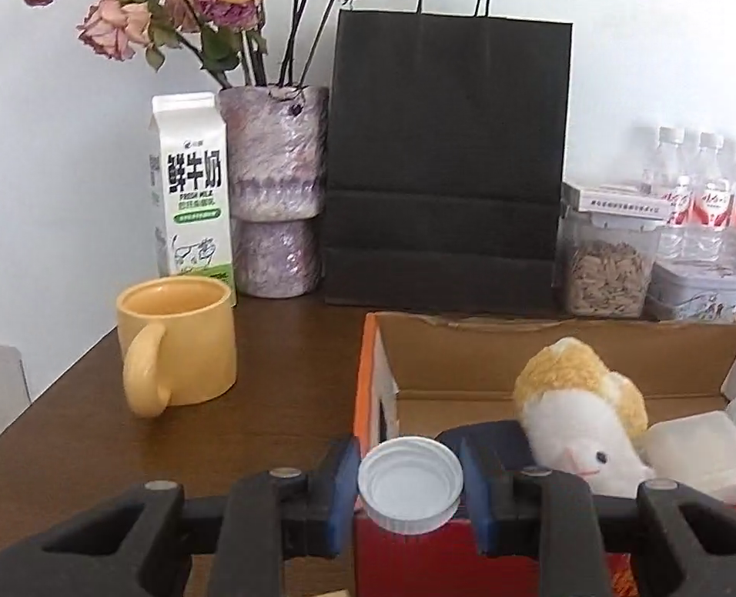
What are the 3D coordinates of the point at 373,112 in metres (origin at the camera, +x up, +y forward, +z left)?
(0.197, 0.590, -0.004)

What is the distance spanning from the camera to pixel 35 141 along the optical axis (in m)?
0.733

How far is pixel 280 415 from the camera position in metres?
0.425

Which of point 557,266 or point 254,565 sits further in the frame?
point 557,266

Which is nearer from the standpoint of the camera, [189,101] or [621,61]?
[189,101]

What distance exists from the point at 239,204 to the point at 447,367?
311mm

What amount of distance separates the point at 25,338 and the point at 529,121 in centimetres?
83.4

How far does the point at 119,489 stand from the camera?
0.329 meters

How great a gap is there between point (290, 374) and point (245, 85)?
1.026ft

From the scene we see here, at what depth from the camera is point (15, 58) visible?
69.4cm

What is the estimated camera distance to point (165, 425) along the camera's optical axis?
1.326 feet

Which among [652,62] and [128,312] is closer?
[128,312]

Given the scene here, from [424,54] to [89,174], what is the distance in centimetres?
49.6

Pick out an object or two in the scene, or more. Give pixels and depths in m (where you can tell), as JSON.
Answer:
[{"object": "milk carton", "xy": [191, 194], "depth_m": 0.571}, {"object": "white cap", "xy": [410, 482]}, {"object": "yellow mug", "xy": [178, 344], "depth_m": 0.408}, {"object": "dark pouch", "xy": [497, 436]}, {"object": "black bag", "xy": [451, 163], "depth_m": 0.596}]

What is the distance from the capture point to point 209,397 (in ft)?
1.440

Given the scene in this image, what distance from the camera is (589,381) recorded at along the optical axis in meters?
0.299

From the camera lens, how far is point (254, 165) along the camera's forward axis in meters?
0.599

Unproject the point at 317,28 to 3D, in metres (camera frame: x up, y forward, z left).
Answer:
(0.326, 0.640, 0.065)
